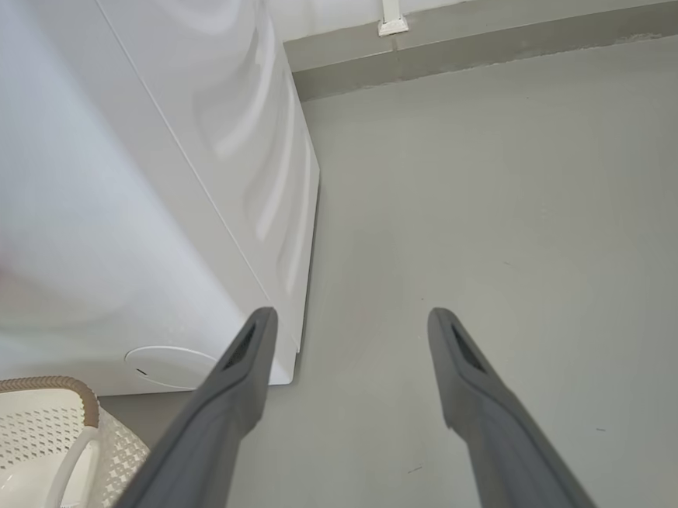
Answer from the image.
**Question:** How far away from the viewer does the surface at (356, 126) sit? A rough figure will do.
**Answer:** 30 inches or so.

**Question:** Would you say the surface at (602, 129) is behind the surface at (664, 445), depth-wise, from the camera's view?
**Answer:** Yes

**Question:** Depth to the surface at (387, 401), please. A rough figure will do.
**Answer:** Approximately 15 inches.

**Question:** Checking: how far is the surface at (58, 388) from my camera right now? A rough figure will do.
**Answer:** Roughly 14 inches from the viewpoint.

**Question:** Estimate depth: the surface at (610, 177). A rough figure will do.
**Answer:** It's 21 inches away.

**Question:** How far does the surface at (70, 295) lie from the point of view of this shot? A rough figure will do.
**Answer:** It's 12 inches away.

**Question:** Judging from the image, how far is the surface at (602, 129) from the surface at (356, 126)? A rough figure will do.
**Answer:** approx 17 inches

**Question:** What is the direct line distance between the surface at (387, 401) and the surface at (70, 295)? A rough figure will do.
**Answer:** They're about 12 inches apart.

